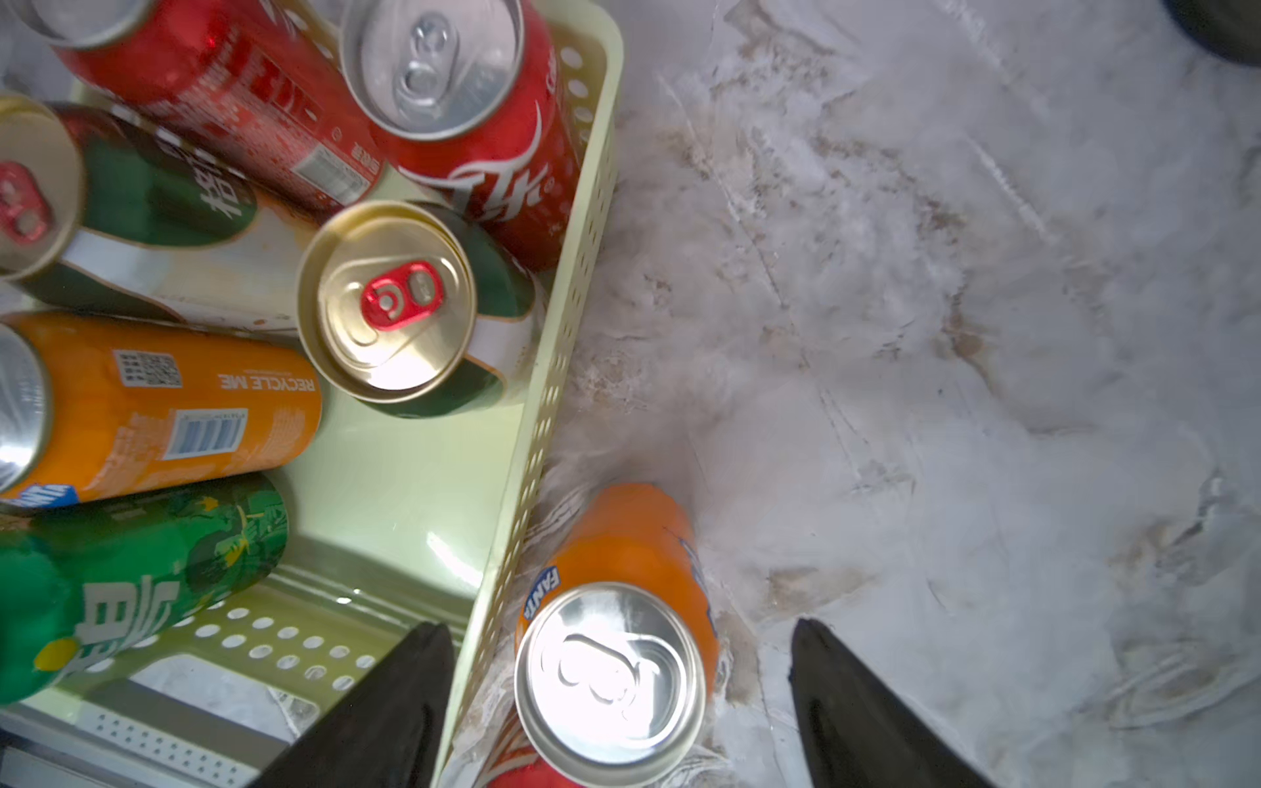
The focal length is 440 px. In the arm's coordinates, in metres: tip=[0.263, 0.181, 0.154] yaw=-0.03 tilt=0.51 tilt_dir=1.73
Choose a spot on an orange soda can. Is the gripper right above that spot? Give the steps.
Orange soda can: at (613, 655)
Spot straight below the gripper: (635, 587)
Error right in the picture ~ -0.005 m
Error up in the picture ~ -0.018 m
Picture right, in the arm's axes = (cos(yaw), sin(yaw)) = (cos(-0.03), sin(-0.03)) = (1.000, -0.030)
Picture up, in the arm's axes = (-sin(yaw), cos(yaw)) = (0.030, 1.000)
Move = error right * picture right + error up * picture up = -0.005 * (1.000, -0.030) + (-0.018) * (0.030, 1.000) = (-0.006, -0.018) m
New position = tip + move = (0.263, 0.181) + (-0.006, -0.018) = (0.257, 0.163) m
Distance to move = sqrt((-0.006)**2 + (-0.018)**2) = 0.019 m
Lined up (within 0.02 m)? 0.019 < 0.02, so yes
